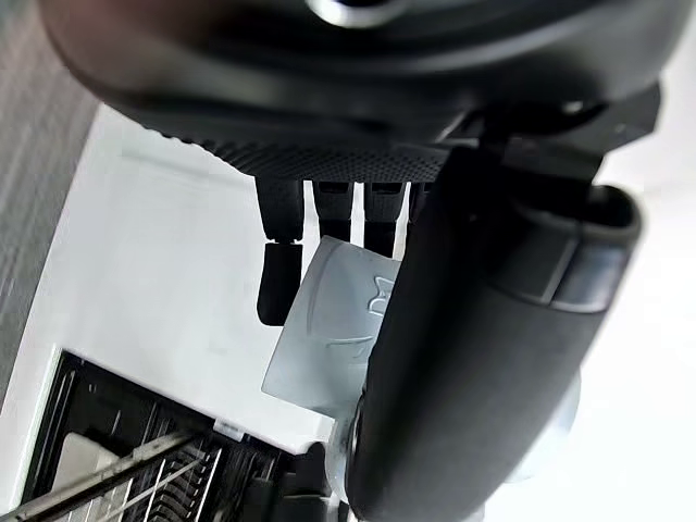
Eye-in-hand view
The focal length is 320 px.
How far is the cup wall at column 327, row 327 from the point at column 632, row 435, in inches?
approx. 28.9 inches
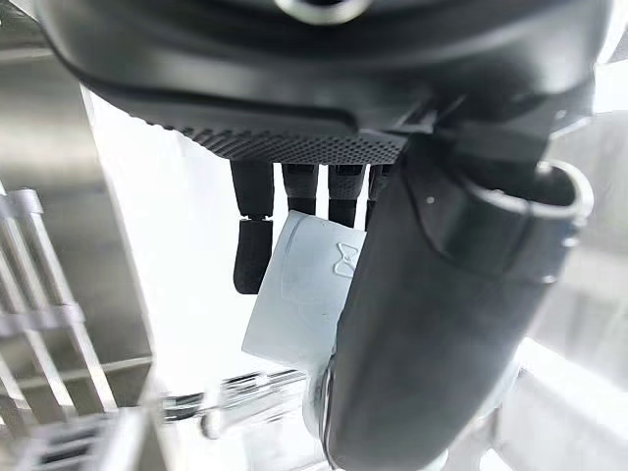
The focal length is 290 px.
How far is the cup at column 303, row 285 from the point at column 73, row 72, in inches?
approx. 3.5 inches
